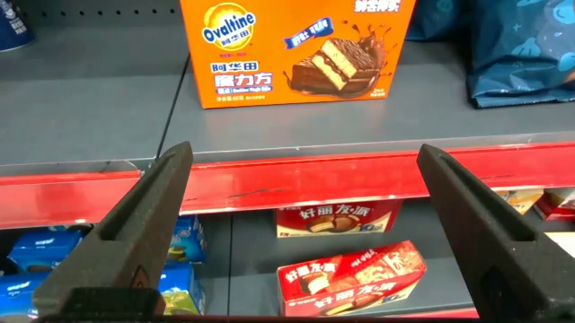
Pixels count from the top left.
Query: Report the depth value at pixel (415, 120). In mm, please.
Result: 273 mm
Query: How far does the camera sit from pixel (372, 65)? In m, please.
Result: 0.272 m
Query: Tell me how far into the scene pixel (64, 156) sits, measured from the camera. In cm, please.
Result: 22.8 cm
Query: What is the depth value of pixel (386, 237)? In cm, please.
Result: 64.8 cm
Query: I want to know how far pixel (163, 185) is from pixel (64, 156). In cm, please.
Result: 18.9 cm
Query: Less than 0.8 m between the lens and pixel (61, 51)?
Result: yes
